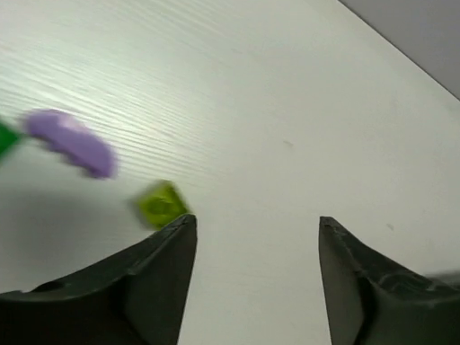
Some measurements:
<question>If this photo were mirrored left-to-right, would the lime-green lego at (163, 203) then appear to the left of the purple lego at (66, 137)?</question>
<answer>yes</answer>
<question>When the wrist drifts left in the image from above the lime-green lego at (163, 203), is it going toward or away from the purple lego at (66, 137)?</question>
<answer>toward</answer>
